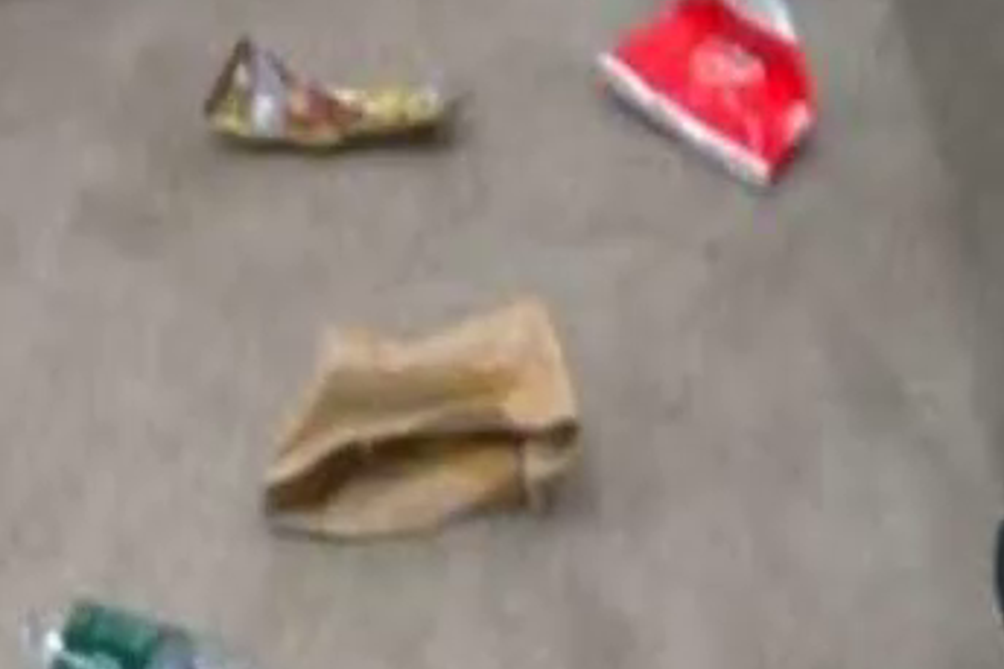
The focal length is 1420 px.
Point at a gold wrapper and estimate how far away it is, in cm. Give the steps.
Pixel: (325, 103)
Opposite edges: (214, 84), (430, 142)
Apparent span = √((430 - 214)² + (142 - 84)²) = 224 px
Physical span ≈ 17.9 cm
Depth = focal length × physical span / apparent span = 1420 × 17.9 / 224 = 113.5 cm
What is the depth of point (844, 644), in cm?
69.6
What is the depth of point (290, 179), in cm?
108.3
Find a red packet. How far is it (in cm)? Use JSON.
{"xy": [716, 80], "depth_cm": 99.5}
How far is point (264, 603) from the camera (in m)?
0.790
